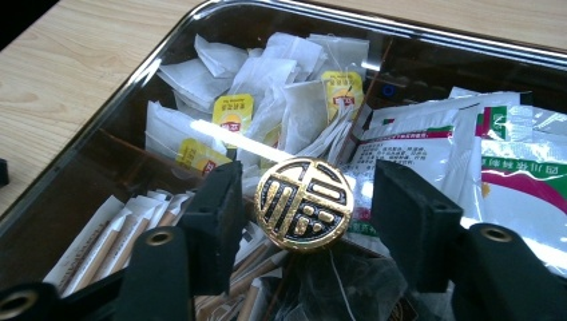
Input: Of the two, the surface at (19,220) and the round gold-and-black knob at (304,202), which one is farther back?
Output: The surface at (19,220) is further.
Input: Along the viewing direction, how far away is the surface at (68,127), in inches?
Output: I'd estimate 9.4 inches.
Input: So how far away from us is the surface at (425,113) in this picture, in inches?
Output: Somewhere near 6.4 inches.
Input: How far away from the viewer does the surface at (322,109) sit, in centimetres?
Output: It's about 16.5 centimetres away.
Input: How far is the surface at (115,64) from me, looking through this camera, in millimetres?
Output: Close to 267 millimetres.
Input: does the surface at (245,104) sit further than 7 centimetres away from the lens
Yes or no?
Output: Yes
